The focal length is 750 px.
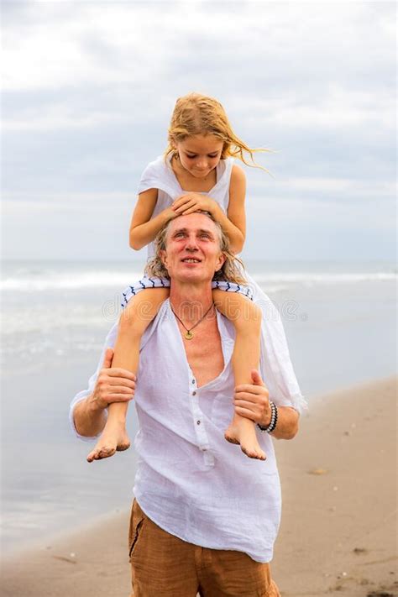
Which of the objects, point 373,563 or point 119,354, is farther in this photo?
point 373,563

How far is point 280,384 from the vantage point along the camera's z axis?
2801 millimetres

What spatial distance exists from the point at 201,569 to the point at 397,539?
9.83 feet

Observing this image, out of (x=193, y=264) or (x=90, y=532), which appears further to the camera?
(x=90, y=532)

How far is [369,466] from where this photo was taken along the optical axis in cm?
678

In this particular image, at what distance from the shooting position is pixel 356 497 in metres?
6.02

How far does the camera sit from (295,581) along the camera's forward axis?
15.6 feet

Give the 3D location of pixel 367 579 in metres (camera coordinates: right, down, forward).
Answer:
(1.04, 1.74, 4.67)

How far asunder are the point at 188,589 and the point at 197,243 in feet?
4.03

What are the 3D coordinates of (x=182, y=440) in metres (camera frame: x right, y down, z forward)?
(-0.06, 0.50, 2.67)

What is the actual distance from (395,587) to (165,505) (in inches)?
98.2

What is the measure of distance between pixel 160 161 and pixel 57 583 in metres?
2.84

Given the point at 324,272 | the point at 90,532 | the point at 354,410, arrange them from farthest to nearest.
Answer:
the point at 324,272
the point at 354,410
the point at 90,532

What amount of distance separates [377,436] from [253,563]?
5.36 metres

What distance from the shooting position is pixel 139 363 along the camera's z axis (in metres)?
2.80

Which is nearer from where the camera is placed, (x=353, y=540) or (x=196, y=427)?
(x=196, y=427)

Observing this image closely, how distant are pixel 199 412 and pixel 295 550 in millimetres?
2935

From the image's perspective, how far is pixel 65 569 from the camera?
4977 mm

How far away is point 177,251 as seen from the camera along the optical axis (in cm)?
278

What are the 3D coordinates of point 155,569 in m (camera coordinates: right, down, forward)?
(-0.15, 0.95, 2.63)

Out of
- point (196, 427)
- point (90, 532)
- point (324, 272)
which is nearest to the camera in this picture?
point (196, 427)

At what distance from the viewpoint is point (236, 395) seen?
8.54 ft

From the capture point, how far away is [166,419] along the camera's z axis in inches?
106
